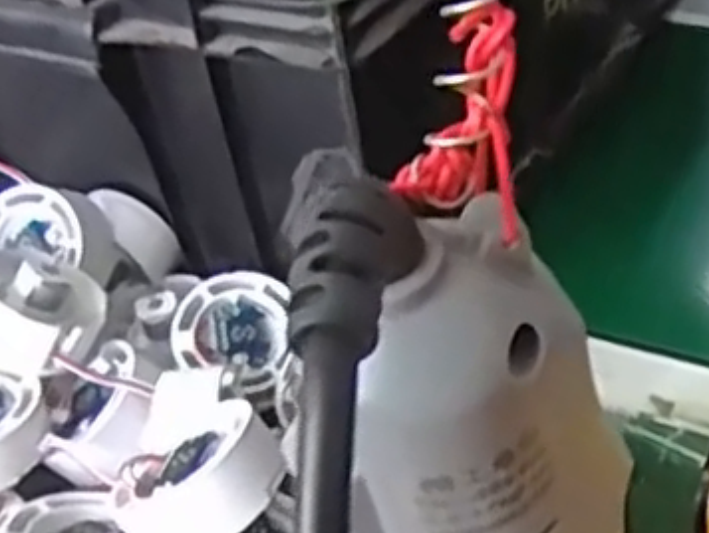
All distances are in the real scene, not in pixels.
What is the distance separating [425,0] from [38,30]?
153 millimetres

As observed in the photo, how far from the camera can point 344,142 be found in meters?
0.47

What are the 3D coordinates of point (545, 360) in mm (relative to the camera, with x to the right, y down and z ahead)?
(25, 12, 149)

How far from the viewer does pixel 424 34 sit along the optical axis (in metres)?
0.47

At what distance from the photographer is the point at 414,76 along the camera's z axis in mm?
472

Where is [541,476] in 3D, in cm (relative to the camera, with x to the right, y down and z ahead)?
(2.6, 2.8, 15.9)

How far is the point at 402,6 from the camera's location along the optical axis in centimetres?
45.5

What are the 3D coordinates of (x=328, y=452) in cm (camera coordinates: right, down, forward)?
(-0.2, 1.8, 11.5)

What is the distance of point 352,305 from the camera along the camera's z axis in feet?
0.38

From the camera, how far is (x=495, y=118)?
13.9 centimetres

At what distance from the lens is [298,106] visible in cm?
46.6

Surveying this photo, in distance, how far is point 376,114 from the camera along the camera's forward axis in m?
0.45

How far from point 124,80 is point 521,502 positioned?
37.3 cm

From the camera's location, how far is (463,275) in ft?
0.47
